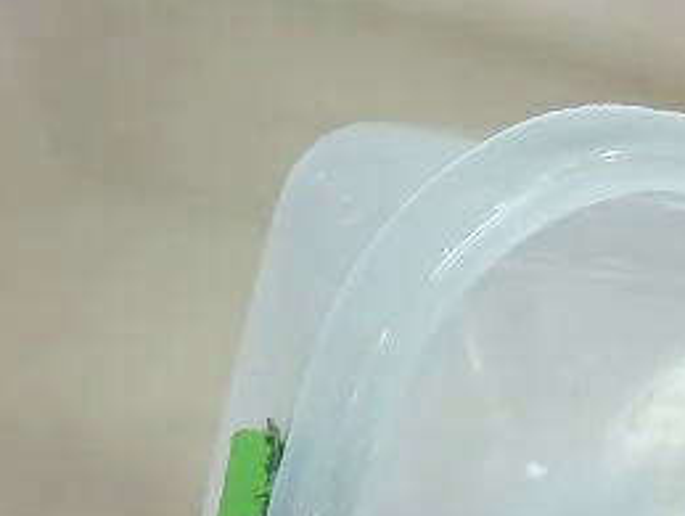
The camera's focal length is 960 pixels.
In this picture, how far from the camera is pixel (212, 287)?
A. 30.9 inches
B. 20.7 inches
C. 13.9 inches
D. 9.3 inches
C
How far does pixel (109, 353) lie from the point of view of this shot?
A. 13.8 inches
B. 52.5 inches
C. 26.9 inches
A
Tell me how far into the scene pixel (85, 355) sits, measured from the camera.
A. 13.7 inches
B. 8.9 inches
A
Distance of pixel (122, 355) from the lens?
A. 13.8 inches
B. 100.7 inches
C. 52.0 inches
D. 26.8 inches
A
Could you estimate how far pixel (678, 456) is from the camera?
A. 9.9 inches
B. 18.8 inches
A
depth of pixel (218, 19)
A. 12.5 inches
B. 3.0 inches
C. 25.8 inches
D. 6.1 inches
A
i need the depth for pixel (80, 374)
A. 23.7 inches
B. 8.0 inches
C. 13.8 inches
C
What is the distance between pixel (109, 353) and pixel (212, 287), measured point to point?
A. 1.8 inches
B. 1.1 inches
A
